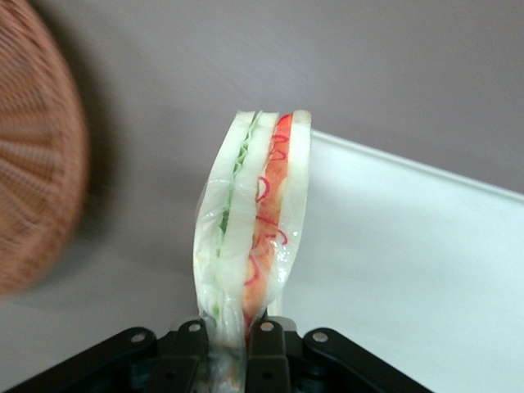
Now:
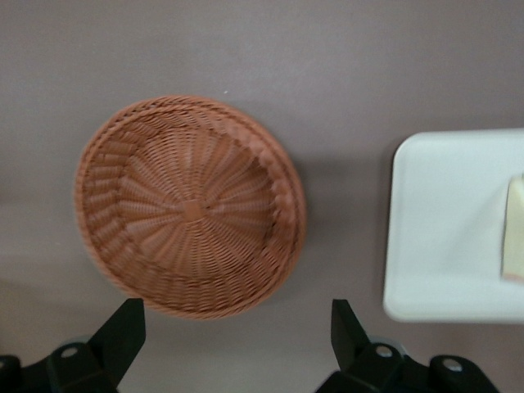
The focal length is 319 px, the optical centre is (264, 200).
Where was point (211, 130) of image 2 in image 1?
out of view
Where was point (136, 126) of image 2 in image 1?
out of view
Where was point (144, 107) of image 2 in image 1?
out of view
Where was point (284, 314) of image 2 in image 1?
[59, 332]
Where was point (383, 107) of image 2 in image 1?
[260, 77]
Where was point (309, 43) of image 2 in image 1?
out of view
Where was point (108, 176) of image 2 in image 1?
out of view
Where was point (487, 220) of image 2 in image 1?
[360, 284]
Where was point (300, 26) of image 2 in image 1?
out of view
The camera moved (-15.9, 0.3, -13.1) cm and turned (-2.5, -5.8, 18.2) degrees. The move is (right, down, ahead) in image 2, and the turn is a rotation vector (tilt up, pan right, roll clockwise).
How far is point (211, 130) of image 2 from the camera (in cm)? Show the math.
Same point in image 1: out of view, so can't triangulate
Depth ≈ 40.1 cm
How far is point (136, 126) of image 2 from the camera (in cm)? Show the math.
Same point in image 1: out of view, so can't triangulate
Depth ≈ 38.3 cm
